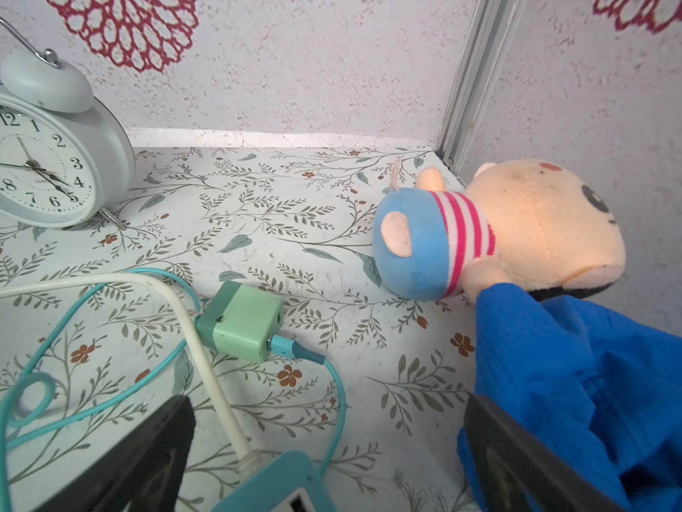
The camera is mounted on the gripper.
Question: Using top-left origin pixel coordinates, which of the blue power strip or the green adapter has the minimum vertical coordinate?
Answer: The green adapter

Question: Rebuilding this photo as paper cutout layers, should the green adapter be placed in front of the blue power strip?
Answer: No

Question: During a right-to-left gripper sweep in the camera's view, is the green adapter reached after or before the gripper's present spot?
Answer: After

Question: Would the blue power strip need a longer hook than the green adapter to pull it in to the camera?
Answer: No

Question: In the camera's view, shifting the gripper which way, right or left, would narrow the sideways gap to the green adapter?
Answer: Left

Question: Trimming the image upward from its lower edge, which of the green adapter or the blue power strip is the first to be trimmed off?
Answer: The blue power strip

